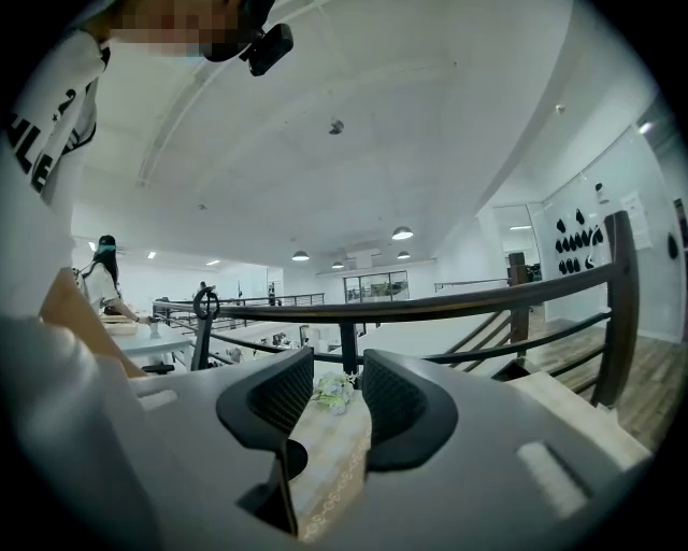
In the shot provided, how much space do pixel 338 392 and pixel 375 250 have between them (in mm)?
6367

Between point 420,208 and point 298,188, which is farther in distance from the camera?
point 420,208

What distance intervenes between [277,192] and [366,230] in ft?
11.275

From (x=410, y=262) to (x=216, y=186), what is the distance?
687.3 centimetres

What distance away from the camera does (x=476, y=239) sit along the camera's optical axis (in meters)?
2.696

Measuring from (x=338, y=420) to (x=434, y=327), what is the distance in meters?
1.835

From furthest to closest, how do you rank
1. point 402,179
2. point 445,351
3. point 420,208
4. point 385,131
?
1. point 420,208
2. point 402,179
3. point 385,131
4. point 445,351

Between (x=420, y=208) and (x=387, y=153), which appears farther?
(x=420, y=208)

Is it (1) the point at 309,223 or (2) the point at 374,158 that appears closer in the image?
(2) the point at 374,158

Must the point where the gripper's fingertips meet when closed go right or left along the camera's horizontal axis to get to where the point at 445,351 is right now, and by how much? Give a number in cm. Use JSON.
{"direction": "right", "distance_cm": 126.6}

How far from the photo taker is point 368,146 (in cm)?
249.3

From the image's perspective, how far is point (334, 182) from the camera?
11.113 feet

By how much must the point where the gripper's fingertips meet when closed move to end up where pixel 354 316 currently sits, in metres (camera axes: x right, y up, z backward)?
(0.060, -0.127, -0.507)

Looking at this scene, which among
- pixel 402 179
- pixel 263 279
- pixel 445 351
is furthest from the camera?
pixel 263 279

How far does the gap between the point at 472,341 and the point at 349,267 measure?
5901 millimetres

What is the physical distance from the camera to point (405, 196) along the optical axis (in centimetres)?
395.8

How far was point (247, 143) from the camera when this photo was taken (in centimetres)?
206.9

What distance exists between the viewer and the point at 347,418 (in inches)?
13.43

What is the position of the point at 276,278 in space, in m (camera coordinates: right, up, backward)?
(-2.531, -0.305, -6.193)

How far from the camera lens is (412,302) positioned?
54.6 centimetres

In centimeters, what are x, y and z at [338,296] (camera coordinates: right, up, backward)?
(-11.8, -121.2, -750.3)

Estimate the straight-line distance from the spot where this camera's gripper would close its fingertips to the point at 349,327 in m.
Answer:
0.558

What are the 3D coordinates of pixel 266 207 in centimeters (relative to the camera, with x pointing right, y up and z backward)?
(-196.3, 167.0, -390.8)

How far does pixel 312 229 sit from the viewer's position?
5466mm

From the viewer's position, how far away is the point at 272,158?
2502 millimetres

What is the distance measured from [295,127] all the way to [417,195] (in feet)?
11.082

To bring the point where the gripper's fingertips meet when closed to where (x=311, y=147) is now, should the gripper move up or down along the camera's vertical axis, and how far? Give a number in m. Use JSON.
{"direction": "up", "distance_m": 2.197}
